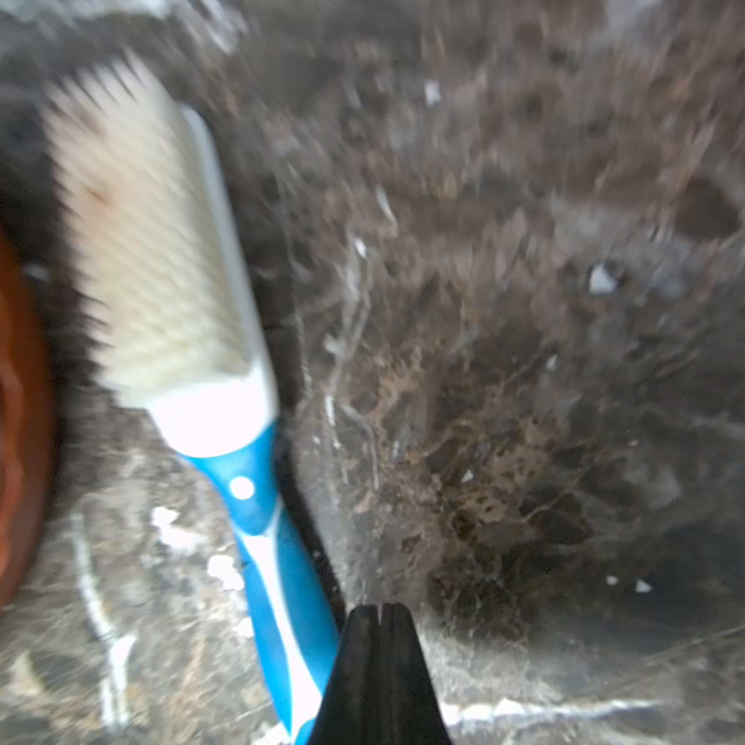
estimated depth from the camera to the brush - 10.8 cm
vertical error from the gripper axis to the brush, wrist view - up: 4.4 cm
